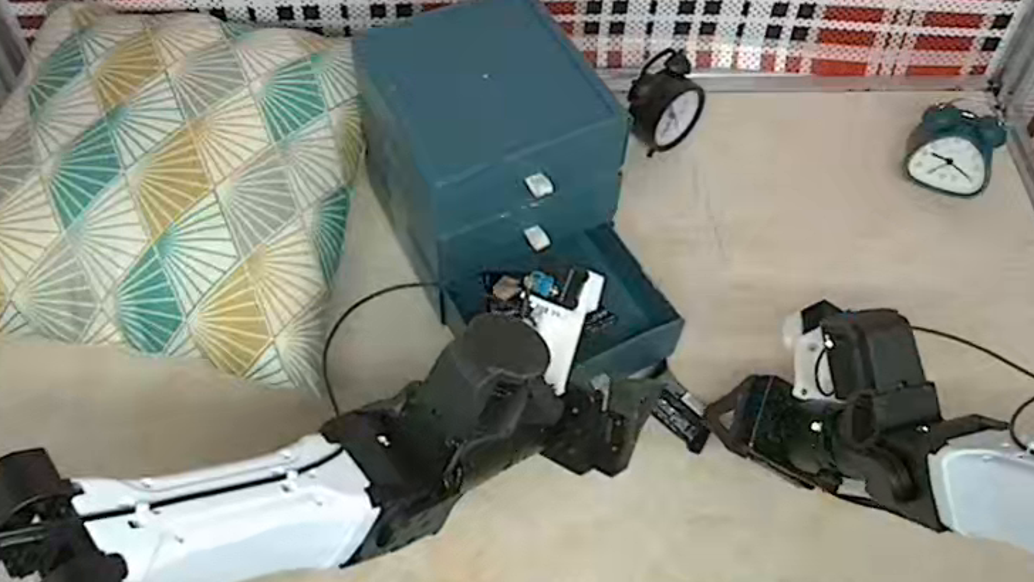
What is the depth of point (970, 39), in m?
1.237
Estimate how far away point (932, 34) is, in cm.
123.7
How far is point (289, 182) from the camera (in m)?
0.972
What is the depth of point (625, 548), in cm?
89.8
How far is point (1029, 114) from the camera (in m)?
1.253
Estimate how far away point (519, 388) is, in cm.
63.6
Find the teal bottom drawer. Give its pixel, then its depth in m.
(632, 317), 1.022 m
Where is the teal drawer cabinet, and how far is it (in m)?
(496, 149), 0.874 m
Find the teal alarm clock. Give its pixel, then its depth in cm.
(952, 149), 110.4 cm
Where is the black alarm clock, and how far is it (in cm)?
(665, 104), 112.1 cm
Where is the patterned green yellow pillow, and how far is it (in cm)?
(162, 179), 94.4 cm
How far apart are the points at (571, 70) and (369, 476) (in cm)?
45.8
